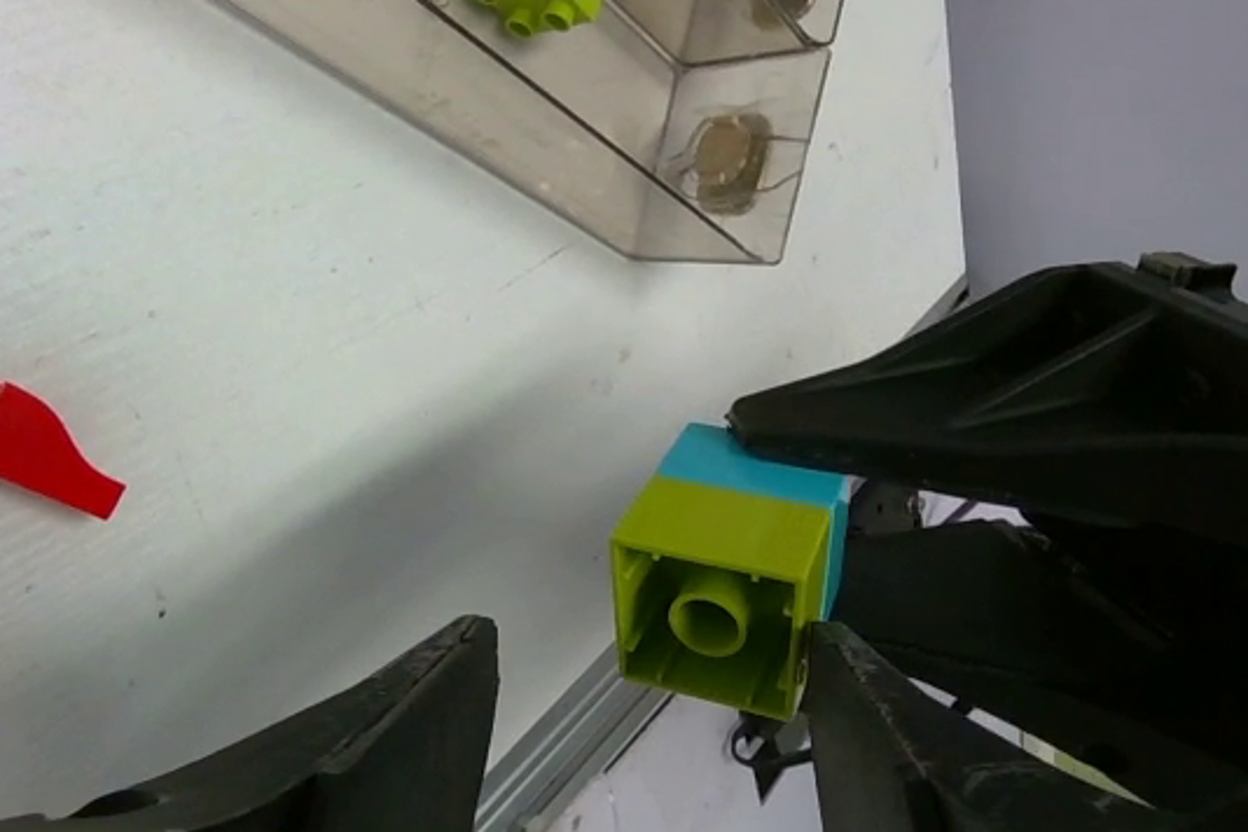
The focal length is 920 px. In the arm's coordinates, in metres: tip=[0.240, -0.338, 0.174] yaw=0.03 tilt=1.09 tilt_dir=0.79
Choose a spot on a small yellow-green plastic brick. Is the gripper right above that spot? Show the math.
Small yellow-green plastic brick: at (541, 3)
Where the gripper would land: (614, 631)
Error right in the image: about 0.109 m, after correcting for the viewing angle (in raw pixels, the point is left of the landing spot)
Error up in the image: about 0.145 m
Image right, in the arm's axes = (cos(yaw), sin(yaw)) = (cos(0.03), sin(0.03)) = (1.000, 0.030)
Image up, in the arm's axes = (-sin(yaw), cos(yaw)) = (-0.030, 1.000)
Move = error right * image right + error up * image up = 0.109 * (1.000, 0.030) + 0.145 * (-0.030, 1.000) = (0.105, 0.148) m
New position = tip + move = (0.240, -0.338) + (0.105, 0.148) = (0.345, -0.190) m
Length of the move = sqrt(0.105^2 + 0.148^2) = 0.181 m
Lined up (within 0.02 m)? 0.181 >= 0.02, so no
